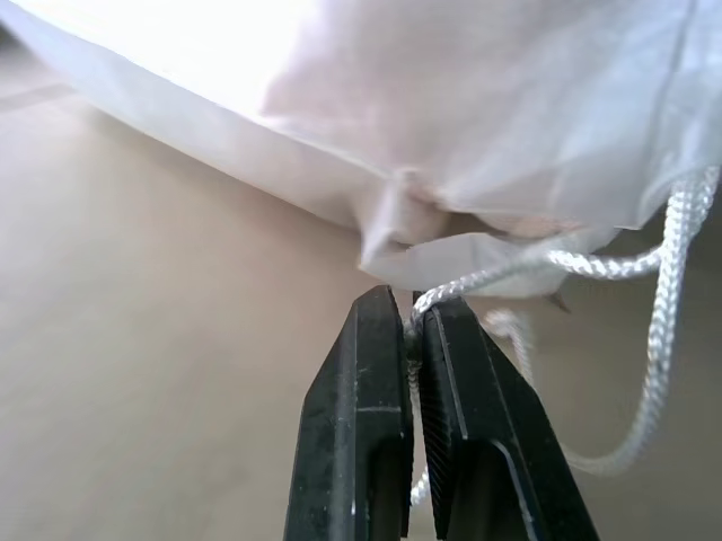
Measure how much further back the spot at pixel 205,521 is relative to the spot at pixel 322,380.
0.8 inches, approximately.

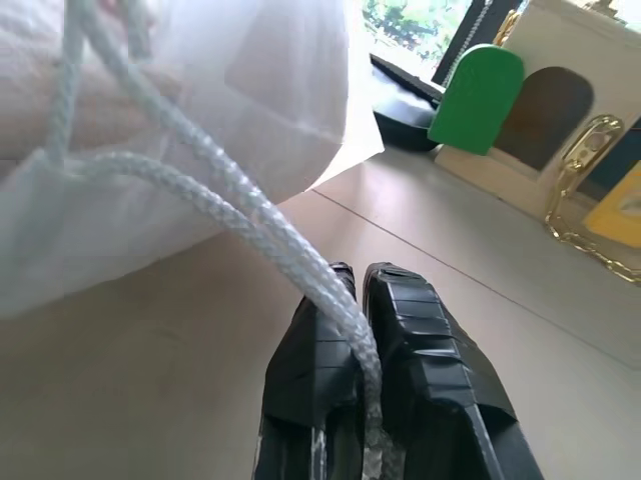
Measure how much further back the spot at pixel 359,231 is relative to the spot at pixel 307,254.
6.0 inches, approximately.

